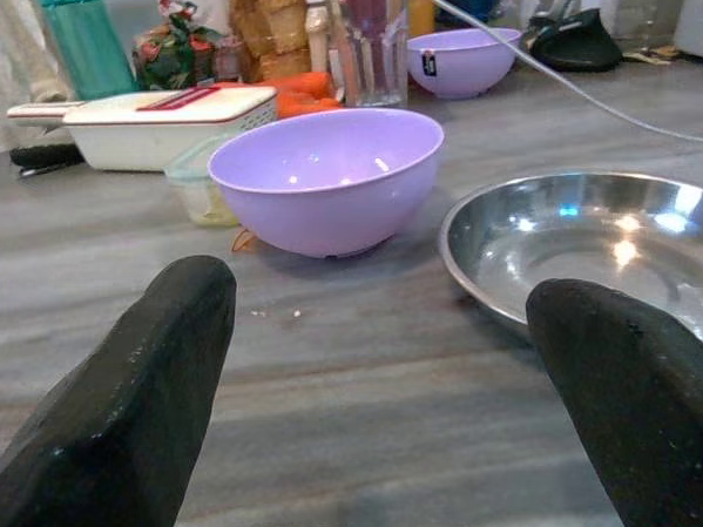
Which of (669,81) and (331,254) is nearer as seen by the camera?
(331,254)

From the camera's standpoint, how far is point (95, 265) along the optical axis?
333 mm

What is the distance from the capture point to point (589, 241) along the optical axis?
0.848 feet

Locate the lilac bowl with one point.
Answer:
(328, 177)

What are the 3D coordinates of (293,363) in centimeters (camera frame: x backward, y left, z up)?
(-22.4, 2.7, -4.7)

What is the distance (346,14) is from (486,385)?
356 millimetres

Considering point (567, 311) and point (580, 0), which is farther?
point (580, 0)

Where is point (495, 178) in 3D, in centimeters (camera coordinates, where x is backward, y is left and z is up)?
(-36.2, -11.0, 6.4)

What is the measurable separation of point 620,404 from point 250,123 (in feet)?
1.395

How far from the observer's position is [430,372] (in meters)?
0.208

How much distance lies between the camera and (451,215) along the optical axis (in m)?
0.261

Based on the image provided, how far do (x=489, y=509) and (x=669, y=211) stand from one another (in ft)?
0.623

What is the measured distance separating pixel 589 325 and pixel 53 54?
0.857 metres

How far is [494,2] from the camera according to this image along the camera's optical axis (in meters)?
0.608

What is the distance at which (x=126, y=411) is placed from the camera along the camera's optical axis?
0.058 meters

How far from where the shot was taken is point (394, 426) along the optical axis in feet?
0.616

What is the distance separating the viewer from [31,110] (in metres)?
0.539

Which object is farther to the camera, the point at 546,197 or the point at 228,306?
the point at 546,197
